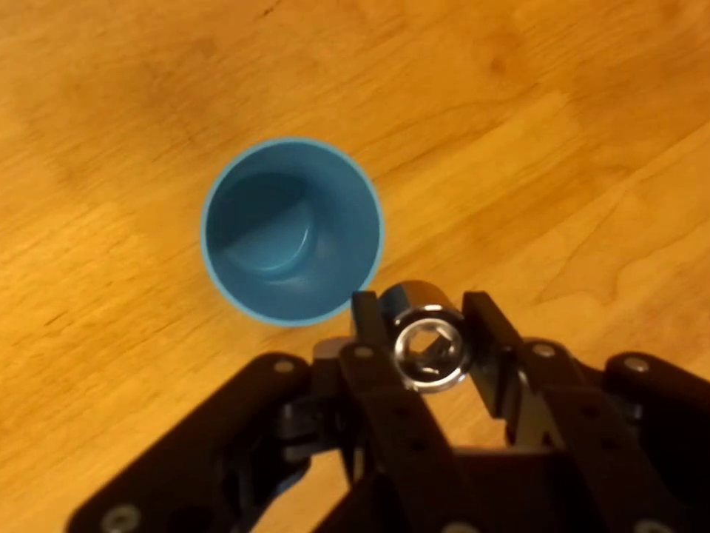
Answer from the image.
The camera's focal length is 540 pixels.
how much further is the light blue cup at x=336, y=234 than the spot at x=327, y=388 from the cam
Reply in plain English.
The light blue cup at x=336, y=234 sits 15 cm further back.
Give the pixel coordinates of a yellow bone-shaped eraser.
I don't see any yellow bone-shaped eraser in this image.
